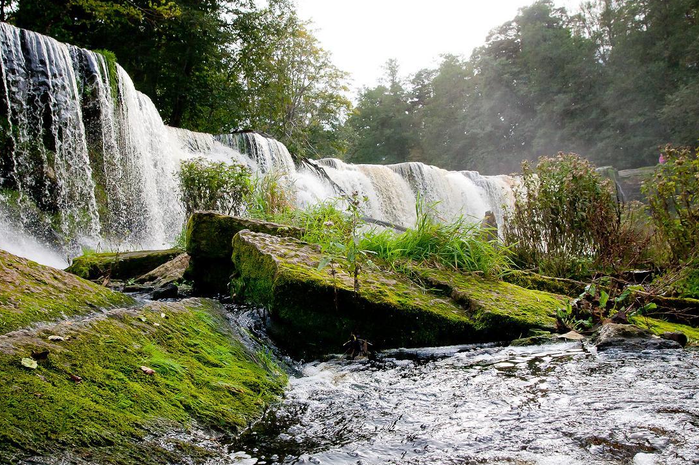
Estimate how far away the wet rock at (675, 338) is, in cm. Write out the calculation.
Edges: (662, 332), (687, 342)
Actual span ≈ 17.6 cm
Span in pixels = √((687 - 662)² + (342 - 332)²) = 27 px
Focal length ≈ 450 px
Distance from the camera = focal length × actual span / span in pixels = 450 × 17.6 / 27 = 293.3 cm
